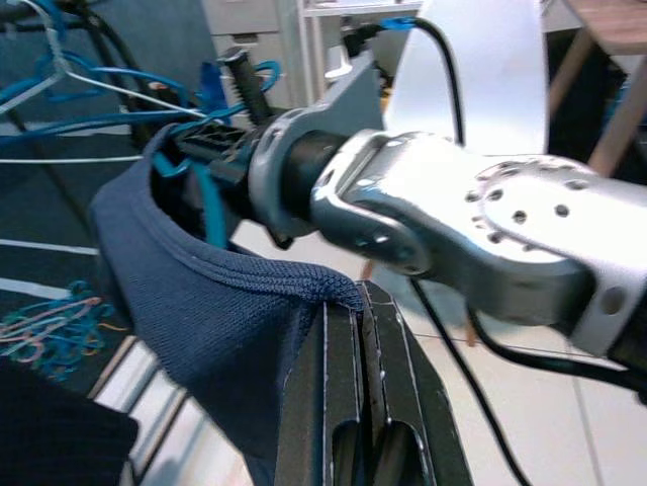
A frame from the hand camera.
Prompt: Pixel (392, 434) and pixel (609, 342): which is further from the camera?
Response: pixel (609, 342)

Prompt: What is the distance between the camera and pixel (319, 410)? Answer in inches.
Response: 2.6 inches

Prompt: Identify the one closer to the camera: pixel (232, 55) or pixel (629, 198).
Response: pixel (629, 198)

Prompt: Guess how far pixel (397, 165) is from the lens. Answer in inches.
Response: 6.8 inches

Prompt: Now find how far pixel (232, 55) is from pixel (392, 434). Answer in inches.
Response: 11.0 inches

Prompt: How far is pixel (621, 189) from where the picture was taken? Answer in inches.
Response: 5.5 inches

